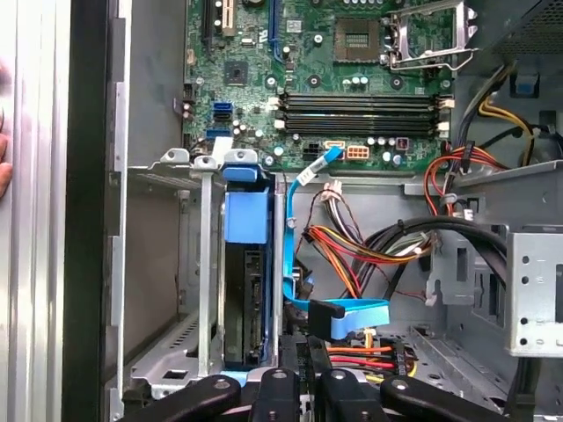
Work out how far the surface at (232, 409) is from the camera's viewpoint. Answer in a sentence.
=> Relative to the camera, the surface at (232, 409) sits at a depth of 99 millimetres.
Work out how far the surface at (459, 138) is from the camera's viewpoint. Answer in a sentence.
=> Relative to the camera, the surface at (459, 138) sits at a depth of 305 millimetres.
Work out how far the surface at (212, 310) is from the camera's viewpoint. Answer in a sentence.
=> Relative to the camera, the surface at (212, 310) sits at a depth of 187 millimetres.
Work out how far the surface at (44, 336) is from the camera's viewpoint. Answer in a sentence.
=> Relative to the camera, the surface at (44, 336) sits at a depth of 348 millimetres.
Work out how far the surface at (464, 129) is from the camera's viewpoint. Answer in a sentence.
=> Relative to the camera, the surface at (464, 129) sits at a depth of 305 millimetres.
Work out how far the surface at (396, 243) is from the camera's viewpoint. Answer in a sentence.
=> Relative to the camera, the surface at (396, 243) sits at a depth of 297 millimetres.
